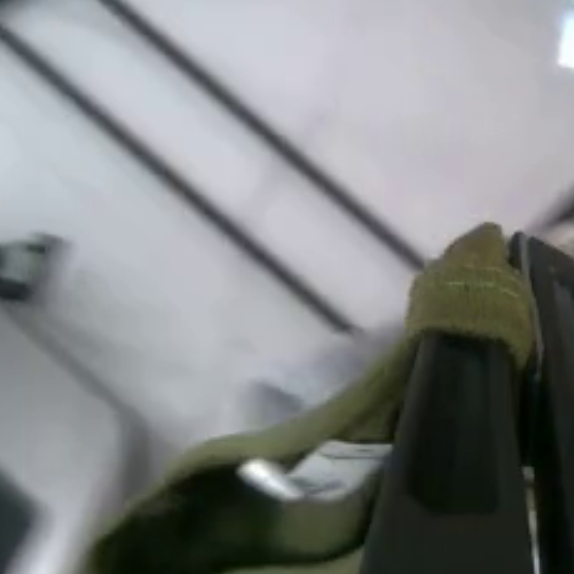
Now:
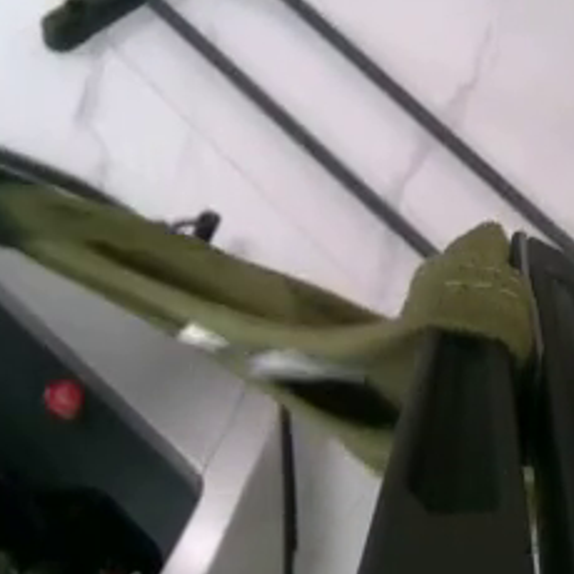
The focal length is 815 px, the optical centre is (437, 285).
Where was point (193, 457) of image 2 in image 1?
[34, 485]
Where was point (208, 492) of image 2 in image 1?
[51, 521]
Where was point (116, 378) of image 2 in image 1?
out of view
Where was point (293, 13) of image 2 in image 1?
[138, 35]
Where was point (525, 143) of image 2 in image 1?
[377, 166]
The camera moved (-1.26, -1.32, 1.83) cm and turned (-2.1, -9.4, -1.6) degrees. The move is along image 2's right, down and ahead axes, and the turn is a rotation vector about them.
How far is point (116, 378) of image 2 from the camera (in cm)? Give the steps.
Match in image 1: out of view, so can't triangulate
Estimated depth ≈ 63.1 cm
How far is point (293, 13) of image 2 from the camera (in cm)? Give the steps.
Match in image 1: (138, 35)
Lens distortion: small
Without the rotation = (138, 35) rotated by (2.1, 9.4, 1.6) degrees = (287, 8)
Shift in x = 287 - 293 = -6 px, too small to triangulate
Estimated depth ≈ 109.2 cm
